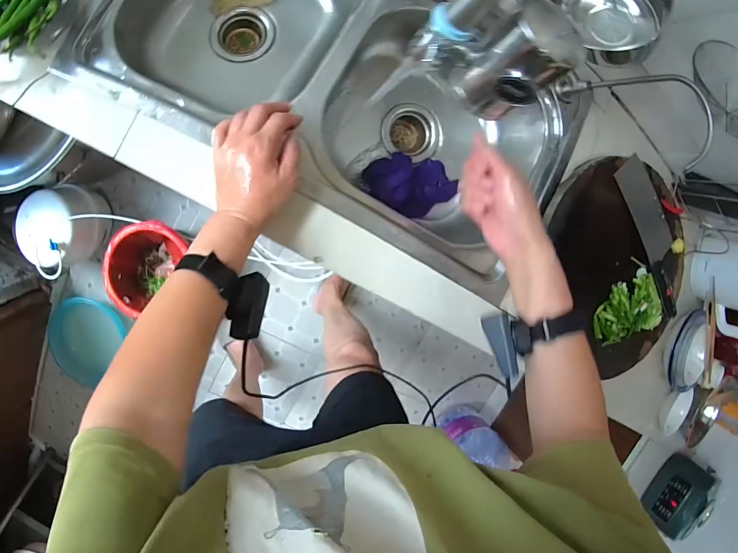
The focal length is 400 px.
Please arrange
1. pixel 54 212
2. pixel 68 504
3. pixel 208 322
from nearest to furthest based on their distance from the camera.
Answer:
pixel 68 504, pixel 208 322, pixel 54 212

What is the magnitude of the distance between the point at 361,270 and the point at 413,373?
3.358 feet

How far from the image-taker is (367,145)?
640 millimetres

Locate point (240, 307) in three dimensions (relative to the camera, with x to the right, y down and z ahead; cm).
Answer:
(-12.6, 3.1, 37.3)

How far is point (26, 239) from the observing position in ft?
2.492

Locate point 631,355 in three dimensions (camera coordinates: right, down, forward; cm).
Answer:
(49.8, 14.8, 61.3)

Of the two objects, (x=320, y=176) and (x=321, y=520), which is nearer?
(x=321, y=520)

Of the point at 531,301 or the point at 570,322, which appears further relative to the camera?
the point at 570,322

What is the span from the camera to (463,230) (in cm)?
65.2

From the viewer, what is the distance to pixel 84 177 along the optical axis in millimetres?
955

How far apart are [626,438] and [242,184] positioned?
3.410ft

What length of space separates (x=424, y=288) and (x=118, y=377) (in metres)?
0.399

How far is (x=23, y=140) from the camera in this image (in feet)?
1.828

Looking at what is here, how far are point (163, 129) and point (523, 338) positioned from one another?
0.462 metres

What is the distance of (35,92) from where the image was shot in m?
0.333

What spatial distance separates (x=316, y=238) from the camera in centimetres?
49.4

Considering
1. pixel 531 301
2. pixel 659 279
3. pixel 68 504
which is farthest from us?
pixel 659 279

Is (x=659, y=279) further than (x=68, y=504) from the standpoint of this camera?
Yes

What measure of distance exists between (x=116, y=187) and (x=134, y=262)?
1.014ft

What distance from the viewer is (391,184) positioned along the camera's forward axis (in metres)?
0.610

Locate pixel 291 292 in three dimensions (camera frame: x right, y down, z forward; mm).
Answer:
(-253, 54, 1285)

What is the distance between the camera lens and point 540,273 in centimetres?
37.5

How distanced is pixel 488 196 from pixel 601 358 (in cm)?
41.0
